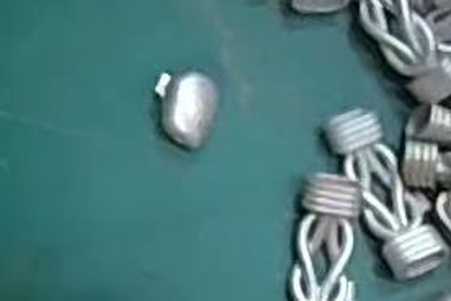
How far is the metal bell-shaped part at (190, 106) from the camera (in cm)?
28.0
